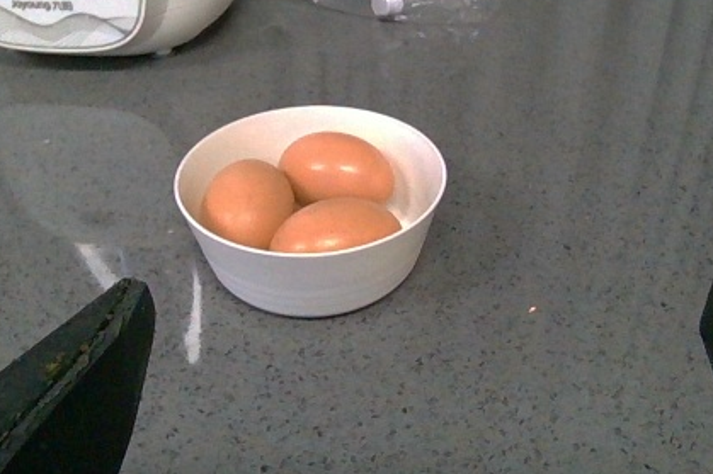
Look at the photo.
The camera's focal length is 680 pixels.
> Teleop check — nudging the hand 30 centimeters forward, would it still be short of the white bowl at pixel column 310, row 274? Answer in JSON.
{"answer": false}
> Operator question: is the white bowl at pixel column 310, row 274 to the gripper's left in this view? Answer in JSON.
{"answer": true}
